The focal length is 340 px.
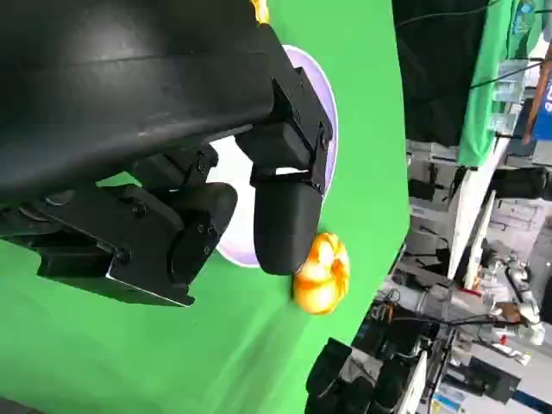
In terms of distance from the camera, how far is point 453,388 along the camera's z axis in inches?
103.92

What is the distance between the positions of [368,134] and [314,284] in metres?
0.24

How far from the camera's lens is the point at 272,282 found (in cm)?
38.6

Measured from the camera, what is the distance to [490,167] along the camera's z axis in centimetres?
145.6

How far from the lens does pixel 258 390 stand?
41.7 centimetres

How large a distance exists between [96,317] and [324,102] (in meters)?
0.28

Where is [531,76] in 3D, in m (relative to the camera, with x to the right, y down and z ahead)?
(0.634, -0.335, 0.848)

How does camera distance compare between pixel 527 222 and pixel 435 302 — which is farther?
pixel 527 222

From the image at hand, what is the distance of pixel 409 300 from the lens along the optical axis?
8.633 ft

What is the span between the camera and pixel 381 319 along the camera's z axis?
272.9cm

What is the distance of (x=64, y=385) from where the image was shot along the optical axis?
0.712 feet

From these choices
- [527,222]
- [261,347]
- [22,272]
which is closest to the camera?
[22,272]

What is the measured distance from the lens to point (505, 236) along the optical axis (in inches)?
216.49

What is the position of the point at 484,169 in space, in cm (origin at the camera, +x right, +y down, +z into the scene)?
(78.5, -15.0, 130.0)

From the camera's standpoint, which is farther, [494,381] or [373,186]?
[494,381]

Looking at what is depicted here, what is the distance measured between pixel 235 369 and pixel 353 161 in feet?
1.01

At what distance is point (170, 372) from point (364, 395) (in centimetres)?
18.5

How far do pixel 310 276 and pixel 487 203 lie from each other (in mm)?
2417

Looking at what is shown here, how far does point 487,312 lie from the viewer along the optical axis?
2332 millimetres

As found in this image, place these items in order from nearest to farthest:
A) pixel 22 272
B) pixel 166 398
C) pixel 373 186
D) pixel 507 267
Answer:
pixel 22 272 < pixel 166 398 < pixel 373 186 < pixel 507 267

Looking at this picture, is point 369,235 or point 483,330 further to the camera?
point 483,330

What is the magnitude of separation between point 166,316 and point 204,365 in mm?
85

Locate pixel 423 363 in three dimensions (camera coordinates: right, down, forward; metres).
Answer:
(0.725, 0.790, 1.706)
